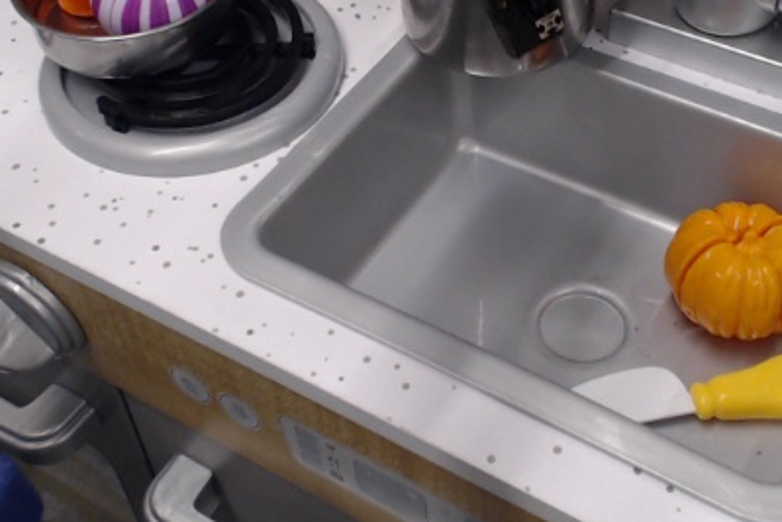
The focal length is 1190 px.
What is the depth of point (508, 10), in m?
0.46
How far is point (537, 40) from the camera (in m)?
0.50
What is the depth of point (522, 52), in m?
0.49
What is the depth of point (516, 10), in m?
0.46
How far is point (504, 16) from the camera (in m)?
0.46
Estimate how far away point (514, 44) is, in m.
0.48
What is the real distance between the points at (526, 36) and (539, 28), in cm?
3.9
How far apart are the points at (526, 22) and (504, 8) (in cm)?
2.7
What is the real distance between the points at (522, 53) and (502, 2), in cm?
3.9
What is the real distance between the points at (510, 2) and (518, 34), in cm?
3.1
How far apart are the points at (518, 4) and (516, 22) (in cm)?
0.9
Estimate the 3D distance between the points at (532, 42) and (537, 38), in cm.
0.3
